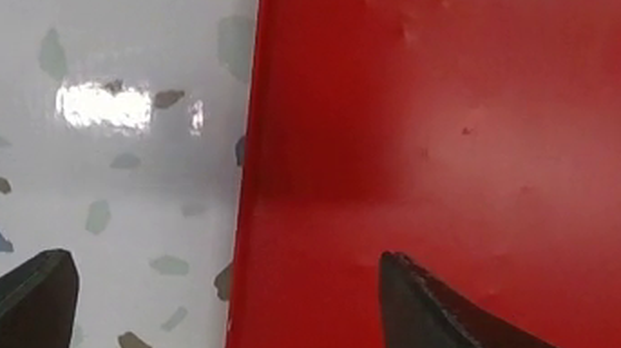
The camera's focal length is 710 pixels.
the red lid @ (544, 71) lateral side = right
